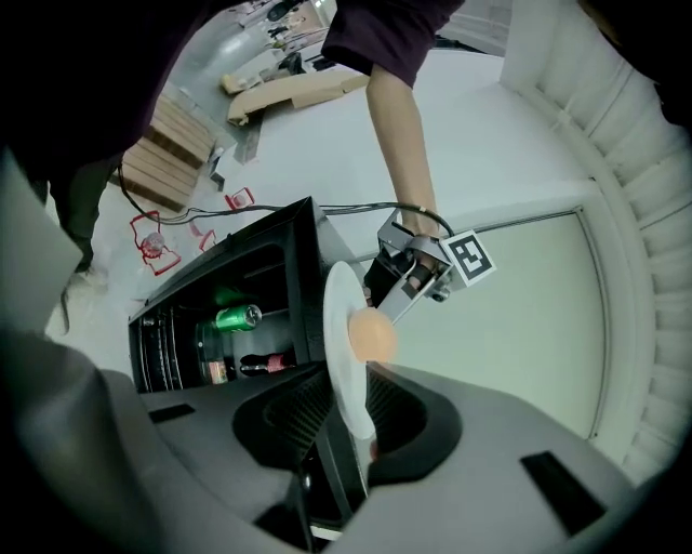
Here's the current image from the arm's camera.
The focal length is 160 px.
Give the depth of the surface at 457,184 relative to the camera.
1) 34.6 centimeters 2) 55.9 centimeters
2)
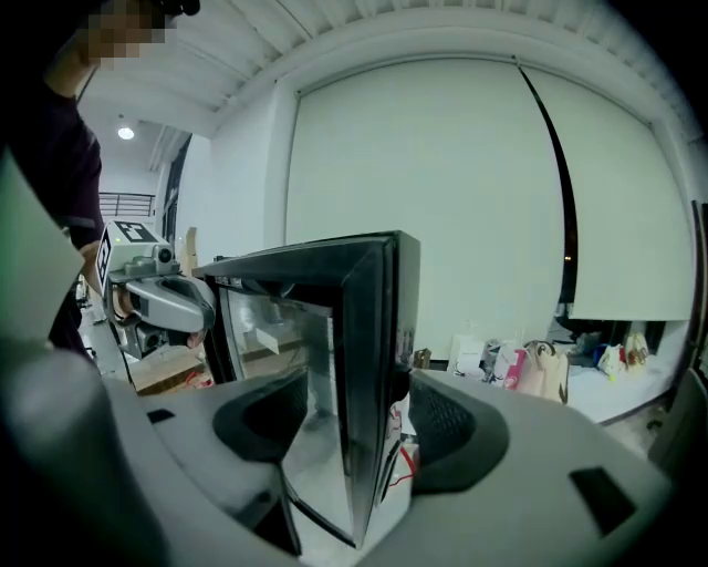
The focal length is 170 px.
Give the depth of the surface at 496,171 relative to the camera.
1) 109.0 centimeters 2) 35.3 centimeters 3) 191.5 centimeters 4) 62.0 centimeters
4)
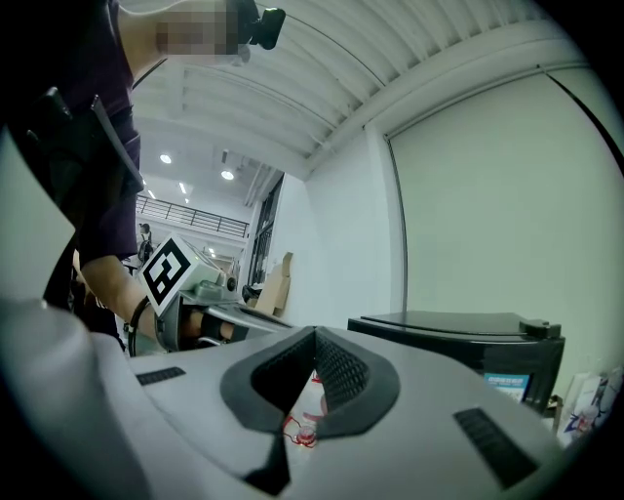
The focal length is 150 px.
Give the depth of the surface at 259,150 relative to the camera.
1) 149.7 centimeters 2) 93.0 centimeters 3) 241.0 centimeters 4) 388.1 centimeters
1)
